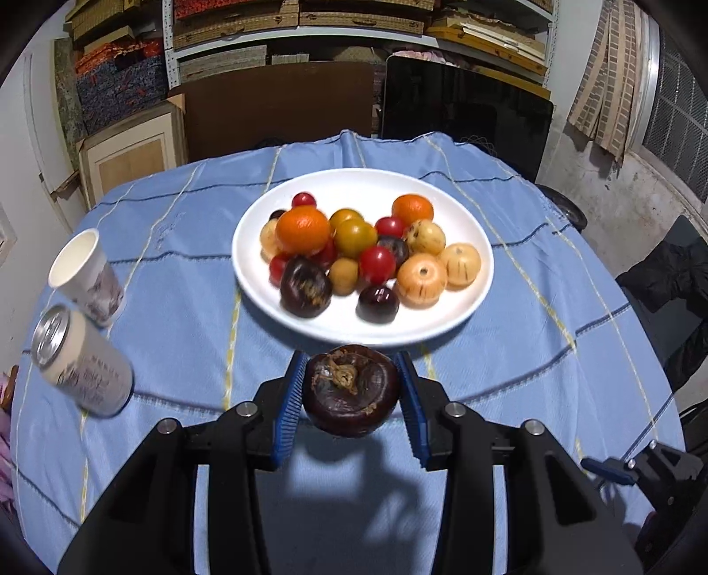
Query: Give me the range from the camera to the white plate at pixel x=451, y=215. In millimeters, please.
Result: Estimated at 299 millimeters.
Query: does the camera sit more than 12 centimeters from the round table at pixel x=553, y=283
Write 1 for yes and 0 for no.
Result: 1
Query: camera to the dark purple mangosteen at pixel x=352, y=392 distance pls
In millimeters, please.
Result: Depth: 101 millimeters.
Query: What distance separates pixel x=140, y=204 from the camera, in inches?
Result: Close to 13.7 inches.
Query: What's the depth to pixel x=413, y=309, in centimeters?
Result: It's roughly 23.0 centimeters from the lens.
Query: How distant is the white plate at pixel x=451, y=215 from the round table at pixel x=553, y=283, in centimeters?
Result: Straight line: 14.7 centimeters.
